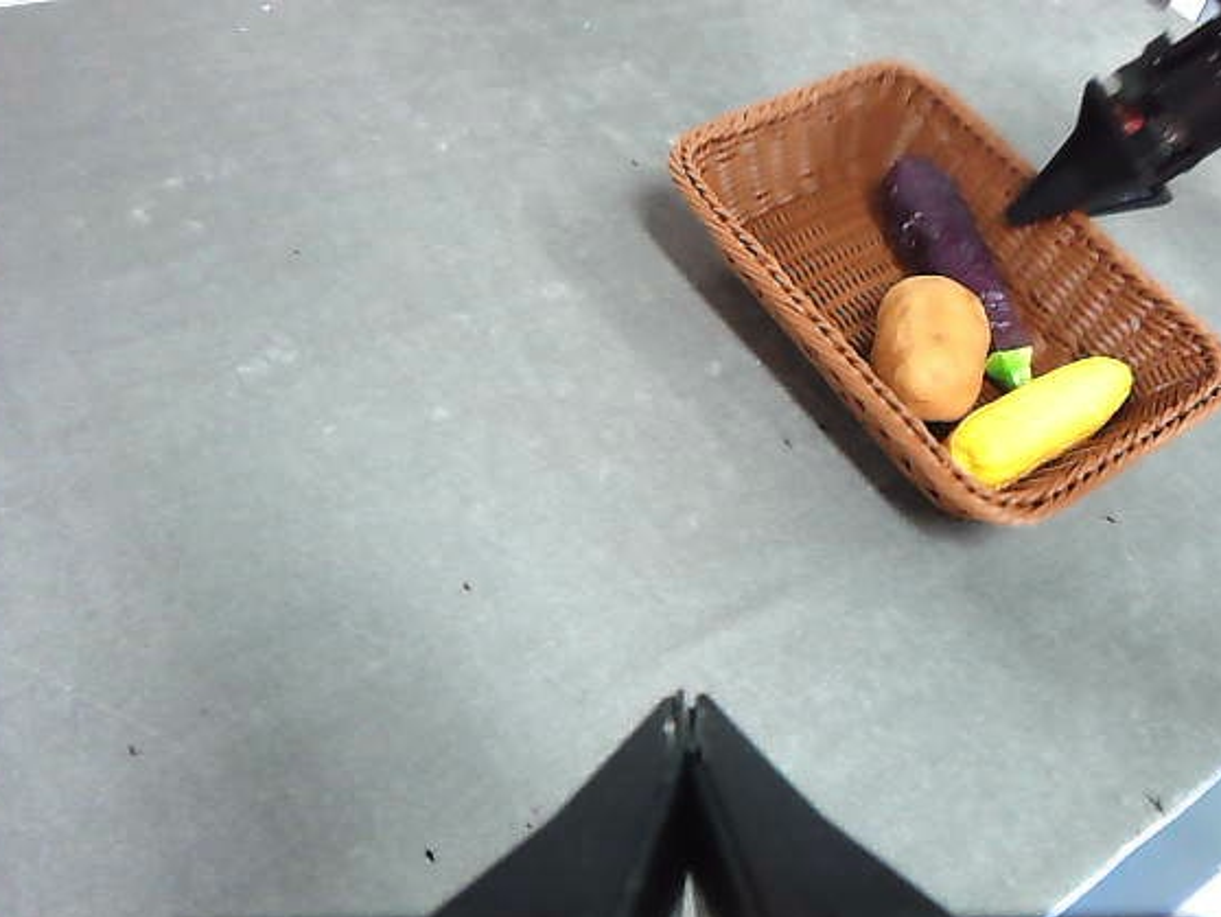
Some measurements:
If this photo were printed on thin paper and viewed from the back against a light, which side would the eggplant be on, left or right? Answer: left
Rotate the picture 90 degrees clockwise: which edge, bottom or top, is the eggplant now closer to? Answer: bottom
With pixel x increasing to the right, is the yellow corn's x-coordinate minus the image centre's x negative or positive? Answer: positive
